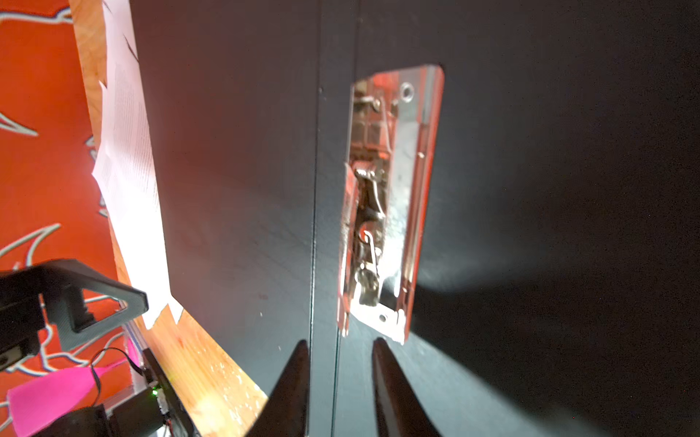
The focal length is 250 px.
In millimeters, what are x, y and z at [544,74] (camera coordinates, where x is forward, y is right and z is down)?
(64, 53, -33)

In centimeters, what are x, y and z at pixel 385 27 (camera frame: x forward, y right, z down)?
(8.6, 1.5, -6.0)

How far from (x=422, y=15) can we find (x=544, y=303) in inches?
3.57

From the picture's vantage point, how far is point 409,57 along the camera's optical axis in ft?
0.27

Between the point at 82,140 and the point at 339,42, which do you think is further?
the point at 82,140

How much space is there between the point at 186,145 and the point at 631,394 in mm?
262

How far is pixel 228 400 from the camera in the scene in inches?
9.75

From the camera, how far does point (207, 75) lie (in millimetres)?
161

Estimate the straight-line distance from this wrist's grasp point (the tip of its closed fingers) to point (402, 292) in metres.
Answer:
0.03

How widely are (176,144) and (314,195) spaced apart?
165 millimetres

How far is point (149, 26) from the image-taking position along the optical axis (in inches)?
8.30

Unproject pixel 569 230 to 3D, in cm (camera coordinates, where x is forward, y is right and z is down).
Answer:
(6.6, 6.2, 0.5)

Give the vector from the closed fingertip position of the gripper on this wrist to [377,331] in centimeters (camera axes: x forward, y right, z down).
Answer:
(1.8, 1.7, 0.1)

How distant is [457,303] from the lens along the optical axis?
8.8 centimetres

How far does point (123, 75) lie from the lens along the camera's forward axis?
0.28 metres

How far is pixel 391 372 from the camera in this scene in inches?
2.90

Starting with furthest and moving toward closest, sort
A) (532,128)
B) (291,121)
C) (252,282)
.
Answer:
(252,282), (291,121), (532,128)

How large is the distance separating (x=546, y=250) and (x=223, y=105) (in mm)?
174

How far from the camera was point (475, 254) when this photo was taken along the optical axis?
0.08m

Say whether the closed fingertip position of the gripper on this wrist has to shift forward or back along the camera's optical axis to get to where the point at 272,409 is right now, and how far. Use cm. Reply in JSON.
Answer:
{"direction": "back", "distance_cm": 3.2}

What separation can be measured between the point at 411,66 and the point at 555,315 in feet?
0.28

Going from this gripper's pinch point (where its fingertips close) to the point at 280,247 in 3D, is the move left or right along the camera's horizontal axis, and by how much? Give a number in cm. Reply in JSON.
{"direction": "left", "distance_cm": 3.6}

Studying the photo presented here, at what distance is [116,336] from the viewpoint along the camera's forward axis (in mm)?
609

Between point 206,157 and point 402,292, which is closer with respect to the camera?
point 402,292

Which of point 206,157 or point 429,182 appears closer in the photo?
point 429,182

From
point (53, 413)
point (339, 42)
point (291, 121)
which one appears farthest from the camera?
point (53, 413)

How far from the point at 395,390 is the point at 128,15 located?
366 millimetres
